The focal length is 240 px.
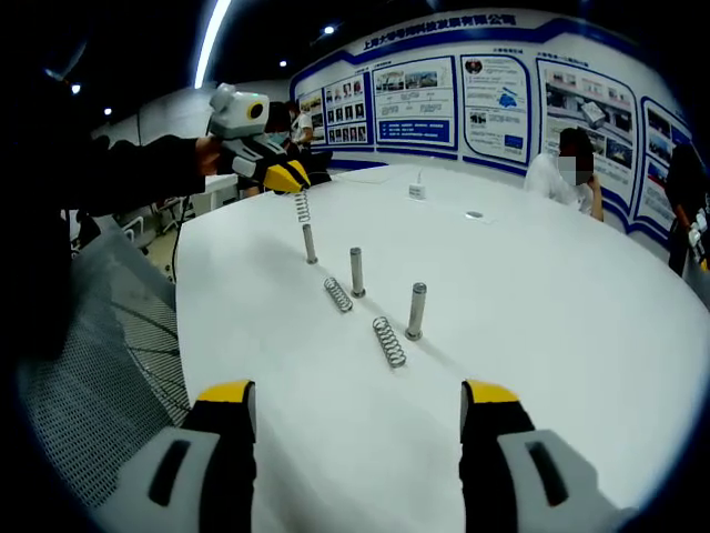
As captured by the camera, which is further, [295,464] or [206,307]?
[206,307]

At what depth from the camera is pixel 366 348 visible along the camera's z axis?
0.672ft

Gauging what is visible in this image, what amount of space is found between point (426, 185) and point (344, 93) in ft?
10.167

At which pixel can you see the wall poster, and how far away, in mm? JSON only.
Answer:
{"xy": [505, 106], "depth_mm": 1320}

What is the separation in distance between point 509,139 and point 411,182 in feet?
5.157

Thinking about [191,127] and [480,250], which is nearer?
[480,250]

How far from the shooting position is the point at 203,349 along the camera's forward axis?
0.200 meters

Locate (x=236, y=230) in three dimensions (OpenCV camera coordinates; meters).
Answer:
(-0.281, -0.100, 0.480)

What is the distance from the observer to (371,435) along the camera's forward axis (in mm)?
135

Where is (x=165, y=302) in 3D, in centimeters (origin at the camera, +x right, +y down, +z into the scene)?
(-33.3, 4.9, 29.9)

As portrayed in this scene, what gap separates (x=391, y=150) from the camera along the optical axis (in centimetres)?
263.1

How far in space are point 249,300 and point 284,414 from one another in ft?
0.535

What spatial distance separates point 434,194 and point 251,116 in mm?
533

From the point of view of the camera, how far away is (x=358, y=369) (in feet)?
0.610

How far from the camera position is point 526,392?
0.142 metres

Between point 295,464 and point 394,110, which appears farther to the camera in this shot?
point 394,110

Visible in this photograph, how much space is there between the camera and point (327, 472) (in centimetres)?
11.2

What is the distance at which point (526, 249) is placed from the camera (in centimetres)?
34.6
